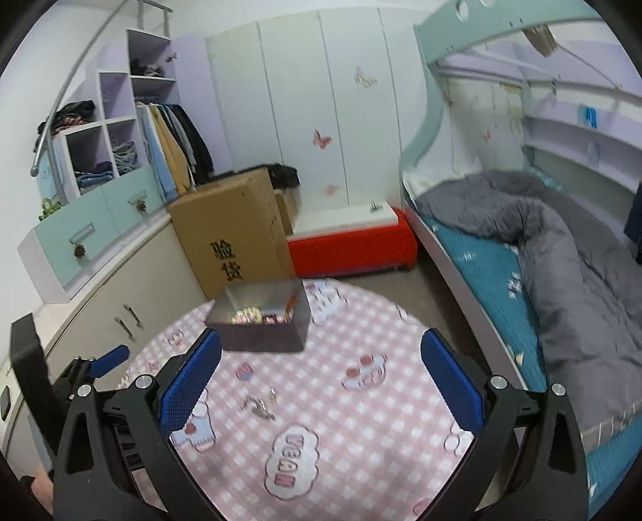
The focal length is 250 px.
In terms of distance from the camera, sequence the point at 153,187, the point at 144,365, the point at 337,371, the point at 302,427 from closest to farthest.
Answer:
the point at 302,427 → the point at 337,371 → the point at 144,365 → the point at 153,187

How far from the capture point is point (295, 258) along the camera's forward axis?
1.517 meters

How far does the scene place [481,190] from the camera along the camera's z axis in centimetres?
114.0

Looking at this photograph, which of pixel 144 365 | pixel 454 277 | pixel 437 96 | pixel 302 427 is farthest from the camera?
pixel 437 96

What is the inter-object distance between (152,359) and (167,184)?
1.016 meters

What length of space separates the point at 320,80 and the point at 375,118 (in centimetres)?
43.0

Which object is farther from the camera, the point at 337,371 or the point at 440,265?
the point at 440,265

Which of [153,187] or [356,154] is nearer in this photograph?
[153,187]

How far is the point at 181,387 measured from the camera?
0.068 meters

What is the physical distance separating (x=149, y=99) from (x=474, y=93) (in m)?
2.207

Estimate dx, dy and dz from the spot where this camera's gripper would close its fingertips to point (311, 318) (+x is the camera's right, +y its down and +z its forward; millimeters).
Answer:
(-14, 58, 273)

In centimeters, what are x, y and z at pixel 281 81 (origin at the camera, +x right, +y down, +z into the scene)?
(-24.6, -113.8, 125.5)

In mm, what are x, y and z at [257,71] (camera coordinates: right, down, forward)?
(-401, -1218, 1209)

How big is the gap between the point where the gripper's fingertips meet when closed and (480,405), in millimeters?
89

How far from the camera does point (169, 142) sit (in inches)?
40.39

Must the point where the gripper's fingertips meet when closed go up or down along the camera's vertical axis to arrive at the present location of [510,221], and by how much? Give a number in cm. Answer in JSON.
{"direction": "up", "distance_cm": 21.1}

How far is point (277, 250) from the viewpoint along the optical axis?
1.177 metres

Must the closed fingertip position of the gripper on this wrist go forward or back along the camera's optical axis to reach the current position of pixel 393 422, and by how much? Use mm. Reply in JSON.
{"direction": "forward", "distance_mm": 100}

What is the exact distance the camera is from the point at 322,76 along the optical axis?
4.065 ft

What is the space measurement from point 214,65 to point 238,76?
21.4cm

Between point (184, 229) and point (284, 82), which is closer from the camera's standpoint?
point (184, 229)

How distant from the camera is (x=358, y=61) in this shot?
3.834 ft

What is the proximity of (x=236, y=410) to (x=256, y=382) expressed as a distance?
5.2 centimetres

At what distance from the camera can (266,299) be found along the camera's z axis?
41.8cm

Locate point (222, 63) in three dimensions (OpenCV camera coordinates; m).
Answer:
(-0.644, -1.307, 1.155)

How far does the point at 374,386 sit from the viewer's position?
0.909ft

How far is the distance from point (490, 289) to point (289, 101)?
1.500m
